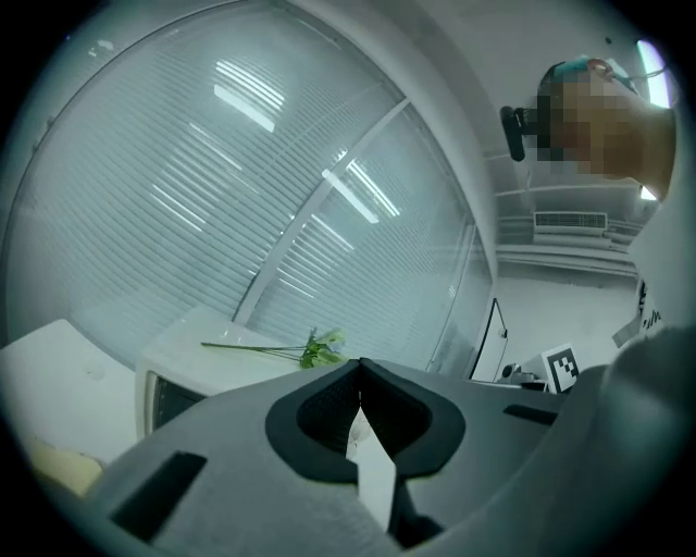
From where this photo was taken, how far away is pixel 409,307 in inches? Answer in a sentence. From where the picture was taken, pixel 409,307 is about 30.0 inches away.
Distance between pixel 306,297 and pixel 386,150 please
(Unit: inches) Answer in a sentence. The vector from pixel 306,297 to pixel 386,150 has a length of 27.7 inches.
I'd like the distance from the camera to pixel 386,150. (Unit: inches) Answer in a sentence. The camera is separated from pixel 386,150 by 24.1 inches.
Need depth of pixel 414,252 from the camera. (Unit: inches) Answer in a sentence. Seen from the camera, pixel 414,252 lies at a depth of 29.6 inches.
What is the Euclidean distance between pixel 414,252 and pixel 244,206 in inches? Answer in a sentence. The 3D distance between pixel 414,252 and pixel 244,206 comes to 27.7 inches.
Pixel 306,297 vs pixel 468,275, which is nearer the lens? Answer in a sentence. Depth-wise, of pixel 306,297 and pixel 468,275, the nearer is pixel 306,297.
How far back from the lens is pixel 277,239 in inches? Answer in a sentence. The distance from the camera to pixel 277,239 is 16.8 inches.
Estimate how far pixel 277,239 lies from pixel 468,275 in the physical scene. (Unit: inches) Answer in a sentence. The straight-line distance between pixel 468,275 and pixel 277,239 is 52.6 inches.
